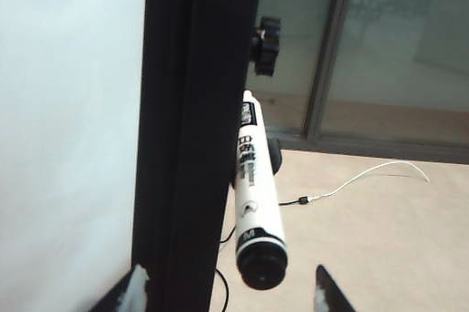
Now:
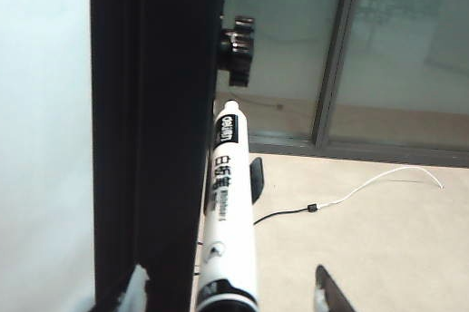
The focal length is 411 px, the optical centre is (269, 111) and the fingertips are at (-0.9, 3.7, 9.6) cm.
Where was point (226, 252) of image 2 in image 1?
[258, 208]
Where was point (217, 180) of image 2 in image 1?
[243, 155]
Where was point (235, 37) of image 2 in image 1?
[264, 34]
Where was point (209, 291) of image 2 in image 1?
[248, 236]
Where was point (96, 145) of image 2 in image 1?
[142, 128]
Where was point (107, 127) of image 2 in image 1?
[154, 110]
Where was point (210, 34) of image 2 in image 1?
[247, 31]
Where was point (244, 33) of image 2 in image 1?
[271, 30]
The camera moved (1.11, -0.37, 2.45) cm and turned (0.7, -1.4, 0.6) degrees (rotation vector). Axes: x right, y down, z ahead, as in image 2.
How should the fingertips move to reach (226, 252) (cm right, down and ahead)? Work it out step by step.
Match in image 1: (258, 208)
Lens distortion: small
Corrected for the turn = (258, 208) rotated by (-0.7, 1.4, -0.6) degrees = (269, 213)
Disparity in x = 269 - 226 = 43 px
Pixels from centre = 269 - 269 = 0 px
Depth = (focal length * move right - pixels from centre * move ahead) / disparity = (411 * 1.11 - 0 * 2.45) / 43 = (456.21 - 0) / 43 = 456.21 / 43 = 10.6 cm
Right of the camera = (x - centre x) * depth / focal length = (226 - 269) * 10.6 / 411 = -1.1 cm
Down from the camera = (y - centre y) * depth / focal length = (252 - 111) * 10.6 / 411 = 3.6 cm
From the fingertips = (right, down, depth) - fingertips = (-1.1, 3.6, 10.6) - (-0.9, 3.7, 9.6) = (-0.2, -0.1, 1.0) cm
Between the fingers? maybe
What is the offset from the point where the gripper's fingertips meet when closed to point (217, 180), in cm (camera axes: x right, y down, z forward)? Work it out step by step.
Match in image 1: (243, 155)
Lens distortion: small
Corrected for the turn = (243, 155) rotated by (-0.7, 1.4, -0.6) degrees = (254, 160)
Disparity in x = 254 - 217 = 37 px
Pixels from centre = 254 - 269 = -15 px
Depth = (focal length * move right - pixels from centre * move ahead) / disparity = (411 * 1.11 - (-15) * 2.45) / 37 = (456.21 - (-36.75)) / 37 = 492.96 / 37 = 13.3 cm
Right of the camera = (x - centre x) * depth / focal length = (217 - 269) * 13.3 / 411 = -1.7 cm
Down from the camera = (y - centre y) * depth / focal length = (180 - 111) * 13.3 / 411 = 2.2 cm
From the fingertips = (right, down, depth) - fingertips = (-1.7, 2.2, 13.3) - (-0.9, 3.7, 9.6) = (-0.8, -1.5, 3.7) cm
Between the fingers? no
